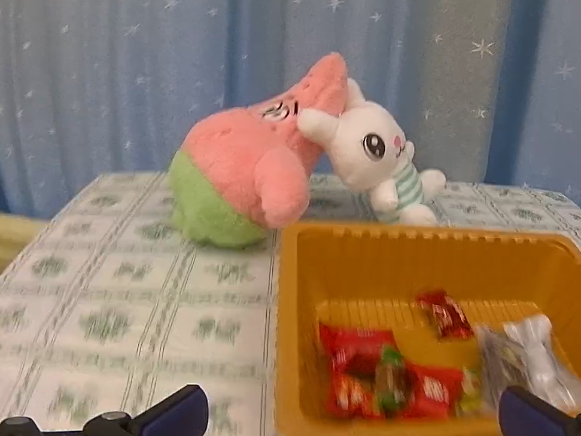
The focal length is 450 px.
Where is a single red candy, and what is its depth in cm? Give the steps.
Location: (443, 314)
Endpoints: (429, 291), (460, 340)
Apparent span = √((460 - 429)² + (340 - 291)²) = 58 px
Physical span ≈ 5.1 cm
Distance from the camera = focal length × physical span / apparent span = 450 × 5.1 / 58 = 39.6 cm
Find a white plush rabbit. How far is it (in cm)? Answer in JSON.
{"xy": [376, 154], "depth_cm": 45.4}
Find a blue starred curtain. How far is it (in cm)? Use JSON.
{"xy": [547, 52], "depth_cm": 65.0}
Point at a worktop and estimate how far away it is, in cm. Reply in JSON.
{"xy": [86, 321], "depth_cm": 33.5}
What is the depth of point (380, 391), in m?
0.285
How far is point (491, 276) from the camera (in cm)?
40.1
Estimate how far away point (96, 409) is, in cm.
26.6
